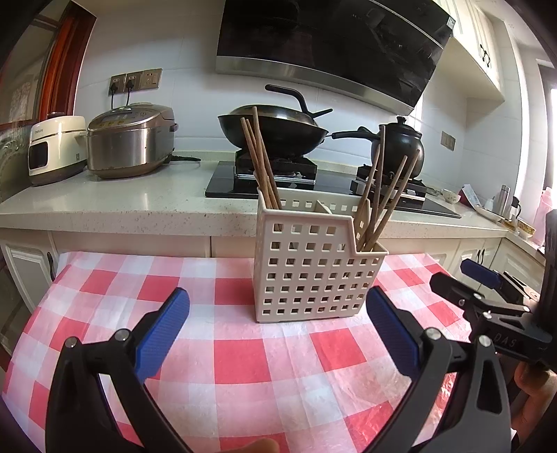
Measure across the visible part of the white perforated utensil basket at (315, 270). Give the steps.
Physical size ≈ 14.2 cm
Edge pixels: (317, 319), (323, 206)
Size in the image = √((323 - 317)² + (319 - 206)²) = 113 px
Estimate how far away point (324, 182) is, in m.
0.612
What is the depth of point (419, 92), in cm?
68.9
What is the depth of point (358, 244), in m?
0.261
